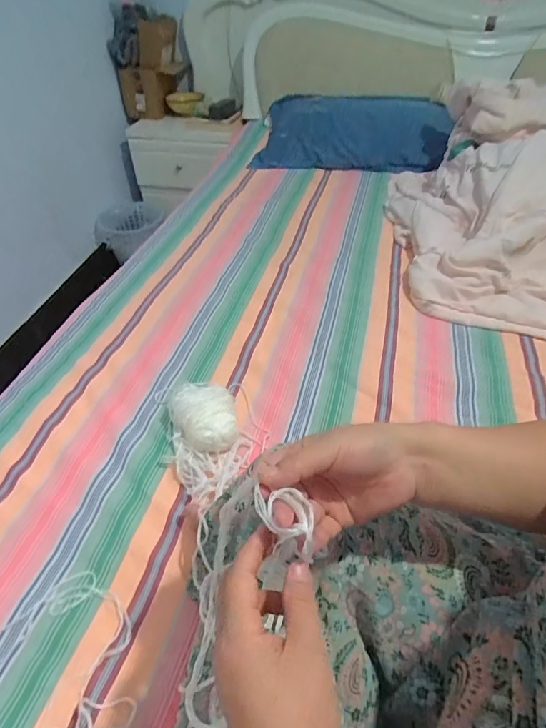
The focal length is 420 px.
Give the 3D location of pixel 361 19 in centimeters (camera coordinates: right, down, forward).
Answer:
(36.0, -140.2, 172.1)

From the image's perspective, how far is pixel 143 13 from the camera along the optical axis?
1665 mm

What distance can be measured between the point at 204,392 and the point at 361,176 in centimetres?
101.1

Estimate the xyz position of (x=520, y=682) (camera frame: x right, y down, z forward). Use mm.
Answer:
(161, 206, 274)

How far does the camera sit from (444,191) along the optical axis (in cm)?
106.9

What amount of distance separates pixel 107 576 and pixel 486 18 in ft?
7.233

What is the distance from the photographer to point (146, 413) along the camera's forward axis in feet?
2.260

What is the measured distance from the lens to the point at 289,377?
81.5 cm

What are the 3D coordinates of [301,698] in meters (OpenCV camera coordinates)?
(0.015, 0.172, 0.217)

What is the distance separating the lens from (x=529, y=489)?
12.66 inches

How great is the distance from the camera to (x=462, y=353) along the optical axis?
77.4cm

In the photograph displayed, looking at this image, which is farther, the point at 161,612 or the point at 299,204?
the point at 299,204

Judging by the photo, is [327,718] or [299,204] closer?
[327,718]

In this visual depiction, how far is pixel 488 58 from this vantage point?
1631mm

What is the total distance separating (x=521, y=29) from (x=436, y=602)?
1.972 m

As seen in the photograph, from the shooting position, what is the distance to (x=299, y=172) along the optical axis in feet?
4.900

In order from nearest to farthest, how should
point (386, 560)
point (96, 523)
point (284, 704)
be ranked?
point (284, 704) → point (386, 560) → point (96, 523)

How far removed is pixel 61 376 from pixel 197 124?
1.439m

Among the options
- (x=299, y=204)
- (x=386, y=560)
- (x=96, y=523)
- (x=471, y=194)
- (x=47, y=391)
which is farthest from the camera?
(x=299, y=204)

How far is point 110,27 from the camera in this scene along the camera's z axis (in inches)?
65.26

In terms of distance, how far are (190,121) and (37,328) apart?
3.401ft

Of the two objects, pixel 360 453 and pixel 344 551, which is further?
pixel 344 551

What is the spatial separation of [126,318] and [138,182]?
4.627 ft
